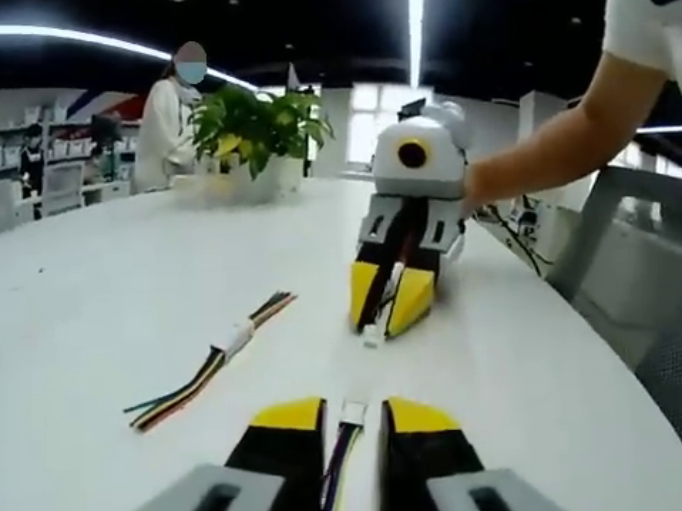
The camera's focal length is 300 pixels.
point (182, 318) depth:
19 centimeters
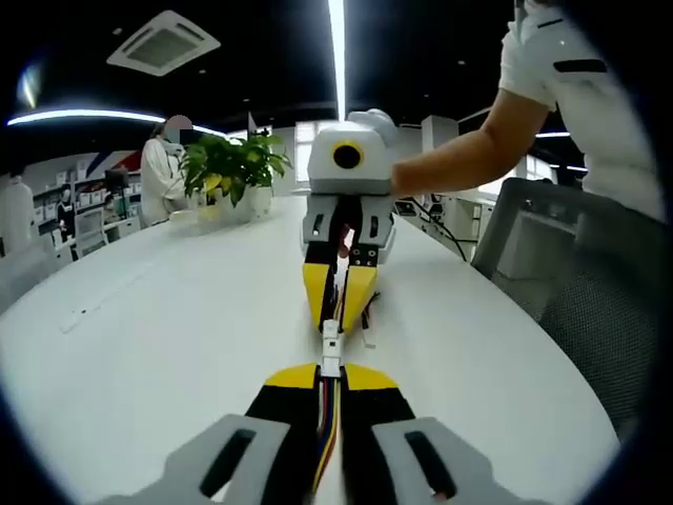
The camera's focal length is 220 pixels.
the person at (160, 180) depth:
96 centimeters
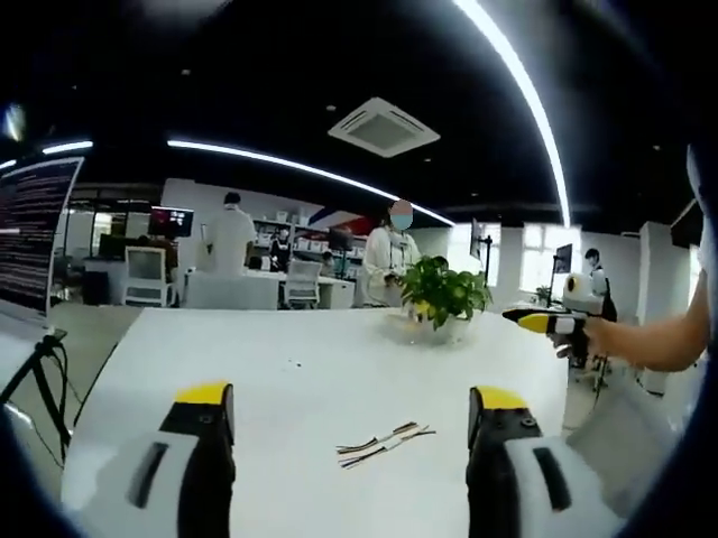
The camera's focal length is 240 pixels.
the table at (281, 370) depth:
52 centimeters
